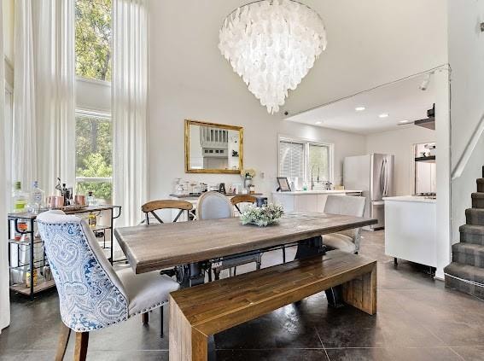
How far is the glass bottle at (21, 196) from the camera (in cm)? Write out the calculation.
Edges: (19, 181), (19, 212)
Physical size ≈ 32.8 cm
Size in the image = 212 - 181 = 31 px
Focal length ≈ 250 px
Distance from the camera = focal length · physical size / size in the image = 250 · 32.8 / 31 = 264.5 cm
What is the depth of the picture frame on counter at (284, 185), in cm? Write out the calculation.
Edges: (283, 176), (283, 191)
Physical size ≈ 32.3 cm
Size in the image = 191 - 176 = 15 px
Distance from the camera = focal length · physical size / size in the image = 250 · 32.3 / 15 = 538.3 cm
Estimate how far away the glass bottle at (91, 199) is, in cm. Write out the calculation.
Edges: (88, 191), (92, 205)
Physical size ≈ 19.3 cm
Size in the image = √((92 - 88)² + (205 - 191)²) = 15 px
Distance from the camera = focal length · physical size / size in the image = 250 · 19.3 / 15 = 321.7 cm
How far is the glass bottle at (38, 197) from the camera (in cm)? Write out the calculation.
Edges: (37, 180), (36, 213)
Physical size ≈ 35.0 cm
Size in the image = √((37 - 36)² + (213 - 180)²) = 33 px
Distance from the camera = focal length · physical size / size in the image = 250 · 35.0 / 33 = 265.2 cm
